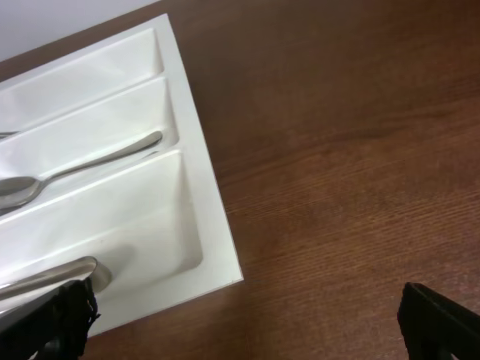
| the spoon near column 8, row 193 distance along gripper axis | 200 mm |
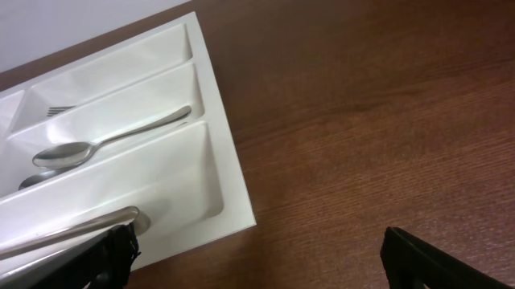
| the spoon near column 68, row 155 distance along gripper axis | 201 mm |
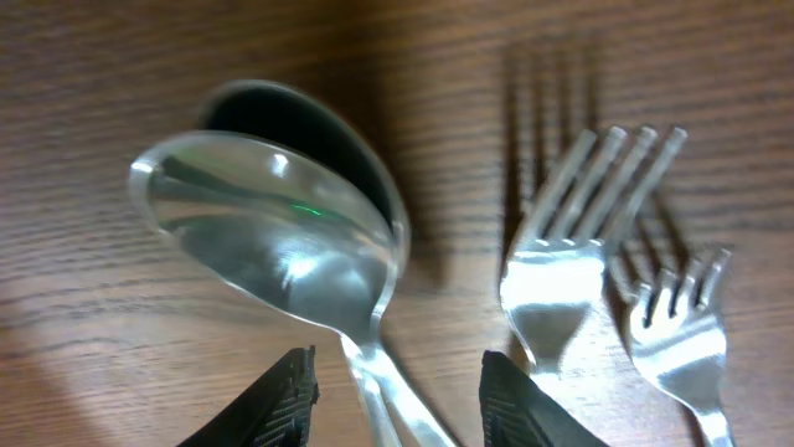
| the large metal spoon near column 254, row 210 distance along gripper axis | 5 mm |
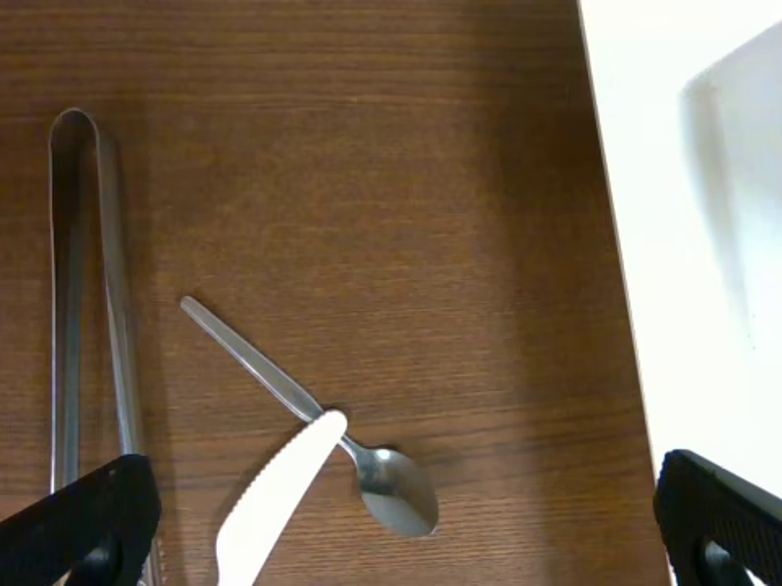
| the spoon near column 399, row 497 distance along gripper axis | 83 mm |
